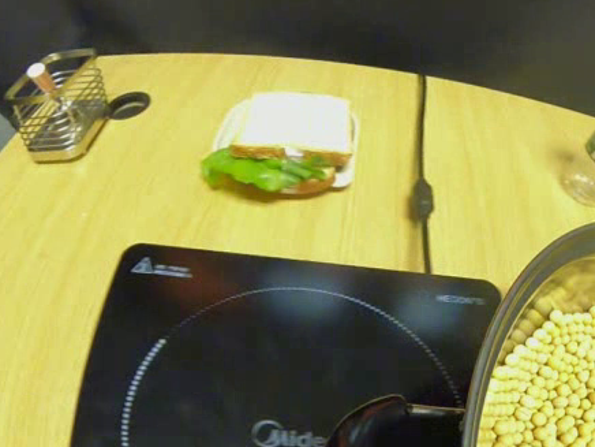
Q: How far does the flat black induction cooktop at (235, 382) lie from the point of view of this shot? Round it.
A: Looks like 9 inches.
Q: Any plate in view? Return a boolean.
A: true
